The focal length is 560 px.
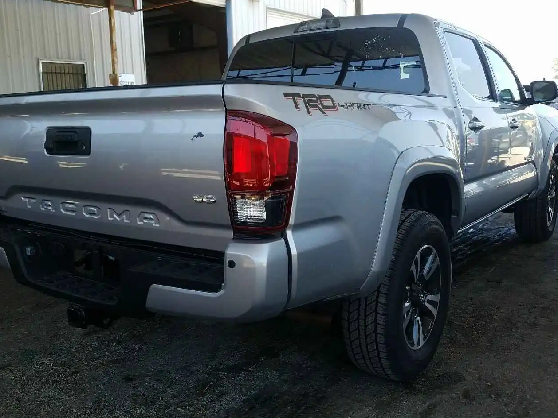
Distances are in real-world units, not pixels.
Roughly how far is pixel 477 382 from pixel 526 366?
36 cm

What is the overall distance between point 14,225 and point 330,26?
7.66ft

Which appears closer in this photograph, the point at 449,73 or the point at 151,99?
the point at 151,99

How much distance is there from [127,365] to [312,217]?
1.59 metres

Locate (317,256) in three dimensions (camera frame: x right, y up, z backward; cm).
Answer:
(15, -18, -214)

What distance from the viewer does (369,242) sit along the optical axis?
2397 millimetres

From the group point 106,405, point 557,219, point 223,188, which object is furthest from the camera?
point 557,219

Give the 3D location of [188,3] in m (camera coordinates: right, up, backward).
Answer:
(-2.66, 6.06, -16.19)

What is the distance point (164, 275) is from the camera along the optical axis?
2146 millimetres

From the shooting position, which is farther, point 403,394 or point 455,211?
point 455,211

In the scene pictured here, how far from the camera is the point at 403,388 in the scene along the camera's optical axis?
2.84 metres

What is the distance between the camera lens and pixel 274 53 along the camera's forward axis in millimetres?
3970

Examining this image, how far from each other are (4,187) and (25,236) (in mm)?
323

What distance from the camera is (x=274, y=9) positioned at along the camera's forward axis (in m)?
18.5

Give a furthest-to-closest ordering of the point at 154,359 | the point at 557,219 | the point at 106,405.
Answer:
the point at 557,219 > the point at 154,359 > the point at 106,405

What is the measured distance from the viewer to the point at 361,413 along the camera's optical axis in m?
2.60

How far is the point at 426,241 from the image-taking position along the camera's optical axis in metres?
2.84

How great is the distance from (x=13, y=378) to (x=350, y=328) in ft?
5.95

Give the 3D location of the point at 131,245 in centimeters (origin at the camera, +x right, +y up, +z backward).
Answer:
(-65, -16, -243)

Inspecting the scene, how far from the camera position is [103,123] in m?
2.36

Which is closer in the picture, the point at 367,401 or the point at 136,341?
the point at 367,401

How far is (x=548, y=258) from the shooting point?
5127 mm

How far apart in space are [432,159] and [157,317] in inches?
81.0
